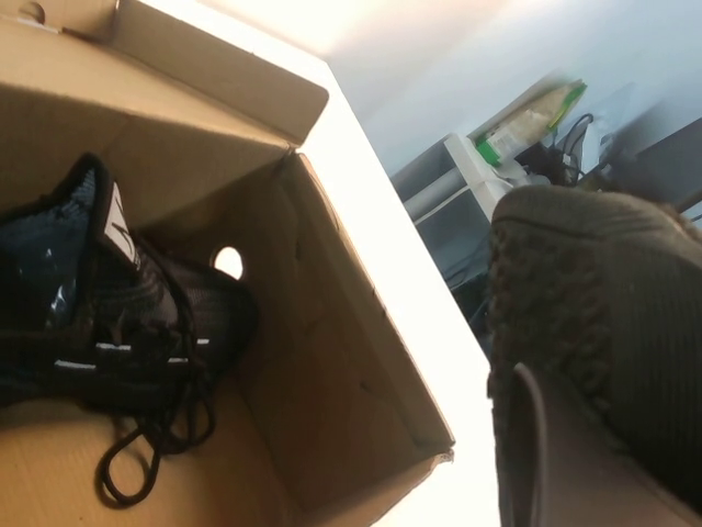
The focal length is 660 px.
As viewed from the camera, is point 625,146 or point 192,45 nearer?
point 192,45

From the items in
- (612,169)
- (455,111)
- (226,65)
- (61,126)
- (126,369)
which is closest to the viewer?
(61,126)

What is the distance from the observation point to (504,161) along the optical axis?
1.511 m

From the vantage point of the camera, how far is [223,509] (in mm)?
382

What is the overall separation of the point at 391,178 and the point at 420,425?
1.161m

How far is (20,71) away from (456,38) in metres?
0.897

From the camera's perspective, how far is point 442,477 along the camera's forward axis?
0.598 m

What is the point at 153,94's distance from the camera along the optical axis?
1.136 ft

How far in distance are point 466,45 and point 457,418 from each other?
666mm

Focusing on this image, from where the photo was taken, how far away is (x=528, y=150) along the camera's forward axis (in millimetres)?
1591

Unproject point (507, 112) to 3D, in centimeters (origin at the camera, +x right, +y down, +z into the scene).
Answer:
(34.3, -35.6, 143.3)

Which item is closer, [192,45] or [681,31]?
[192,45]

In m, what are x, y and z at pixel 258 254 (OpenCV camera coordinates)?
(-0.057, -0.016, 0.427)

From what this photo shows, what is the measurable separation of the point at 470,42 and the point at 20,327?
3.191 feet

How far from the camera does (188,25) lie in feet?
1.513

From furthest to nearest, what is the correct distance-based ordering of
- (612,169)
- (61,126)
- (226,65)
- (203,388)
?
(612,169), (226,65), (203,388), (61,126)

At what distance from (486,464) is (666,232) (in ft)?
2.007

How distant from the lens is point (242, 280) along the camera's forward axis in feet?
1.428

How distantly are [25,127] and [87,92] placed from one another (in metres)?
0.028

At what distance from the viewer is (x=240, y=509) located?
0.391 meters

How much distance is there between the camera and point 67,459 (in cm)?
32.8

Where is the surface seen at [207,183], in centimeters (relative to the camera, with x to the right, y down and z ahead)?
(-8.1, -5.5, 38.9)

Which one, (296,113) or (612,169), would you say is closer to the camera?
(296,113)
